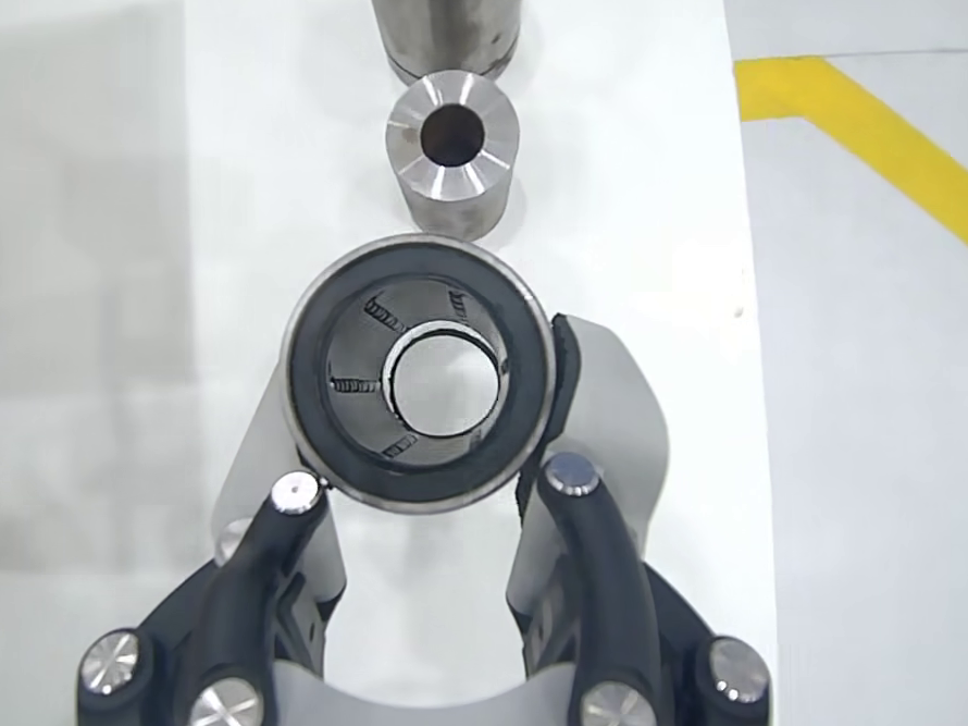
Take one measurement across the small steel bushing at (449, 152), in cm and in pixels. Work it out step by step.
Real span ≈ 3.7 cm
Opposite edges: (386, 141), (514, 165)
Span in the image = √((514 - 386)² + (165 - 141)²) = 130 px
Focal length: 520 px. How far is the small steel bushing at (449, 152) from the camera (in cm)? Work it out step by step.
Depth = focal length · real span / span in the image = 520 · 3.7 / 130 = 14.8 cm
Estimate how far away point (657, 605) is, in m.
0.078
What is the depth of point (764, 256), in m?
0.755
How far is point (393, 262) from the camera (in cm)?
9.7
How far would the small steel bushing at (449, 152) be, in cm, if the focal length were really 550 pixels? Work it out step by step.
Depth = focal length · real span / span in the image = 550 · 3.7 / 130 = 15.7 cm
